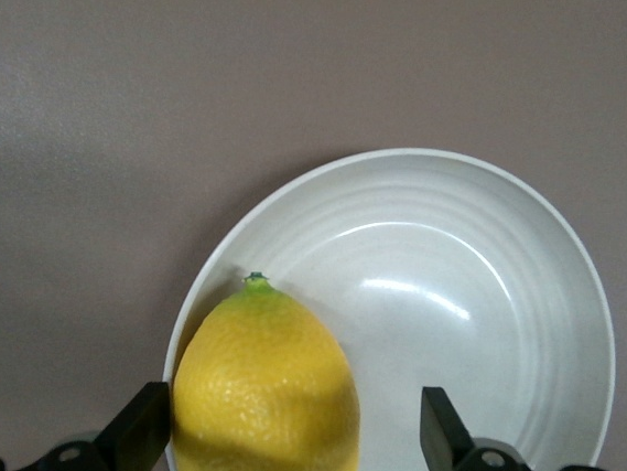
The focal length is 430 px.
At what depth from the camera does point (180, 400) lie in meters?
0.139

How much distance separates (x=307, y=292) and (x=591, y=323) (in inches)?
4.97

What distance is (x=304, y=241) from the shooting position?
0.579ft

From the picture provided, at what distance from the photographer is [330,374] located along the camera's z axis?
0.143 m

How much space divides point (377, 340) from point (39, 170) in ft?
0.504

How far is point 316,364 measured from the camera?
0.461 feet

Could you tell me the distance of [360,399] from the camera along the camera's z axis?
0.186 meters

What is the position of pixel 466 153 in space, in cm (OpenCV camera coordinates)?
(7.2, -3.8, 20.0)

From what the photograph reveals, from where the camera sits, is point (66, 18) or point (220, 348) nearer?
point (220, 348)

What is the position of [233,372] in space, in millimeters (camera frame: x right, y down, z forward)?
(-25, 43, 132)

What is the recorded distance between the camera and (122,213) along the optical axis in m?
0.174

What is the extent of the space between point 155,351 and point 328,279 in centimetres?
7.8

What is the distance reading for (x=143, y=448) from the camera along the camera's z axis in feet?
0.419

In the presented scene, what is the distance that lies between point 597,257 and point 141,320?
22.1 cm

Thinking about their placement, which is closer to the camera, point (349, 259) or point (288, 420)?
point (288, 420)

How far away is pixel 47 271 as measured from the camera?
16.9 cm
